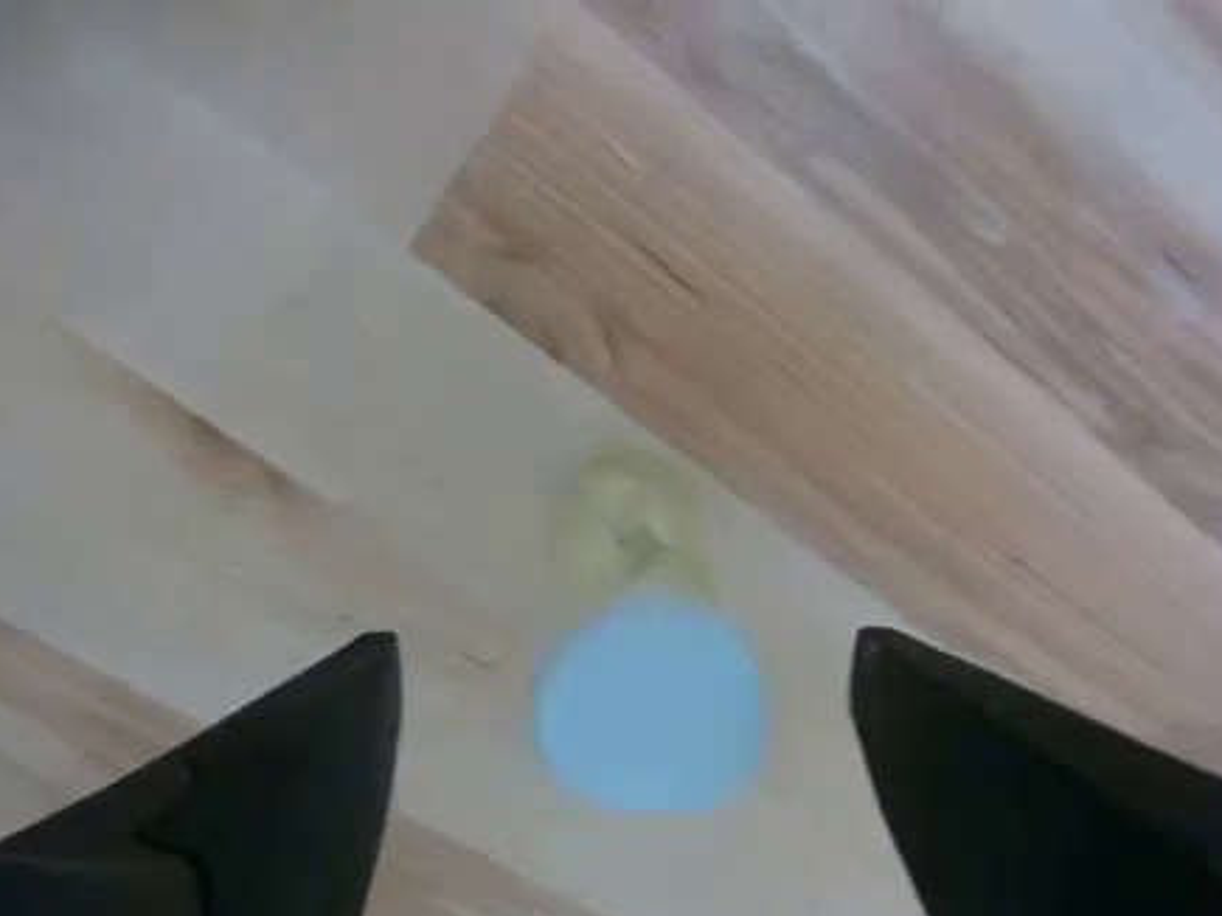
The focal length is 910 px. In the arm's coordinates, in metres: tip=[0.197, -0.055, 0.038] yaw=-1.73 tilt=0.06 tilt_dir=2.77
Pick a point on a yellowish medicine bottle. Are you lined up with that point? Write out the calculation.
Yellowish medicine bottle: pixel (653, 701)
Where the gripper would land: (626, 673)
Error right in the picture: about 0.002 m
Error up in the picture: about 0.003 m
Picture right, in the arm's axes = (cos(yaw), sin(yaw)) = (cos(-1.73), sin(-1.73)) = (-0.159, -0.987)
Picture up, in the arm's axes = (-sin(yaw), cos(yaw)) = (0.987, -0.159)
Move = error right * picture right + error up * picture up = 0.002 * (-0.159, -0.987) + 0.003 * (0.987, -0.159) = (0.003, -0.002) m
New position = tip + move = (0.197, -0.055) + (0.003, -0.002) = (0.200, -0.057) m
Distance to move = sqrt(0.003^2 + (-0.002)^2) = 0.004 m
Lined up (within 0.02 m)? 0.004 < 0.02, so yes
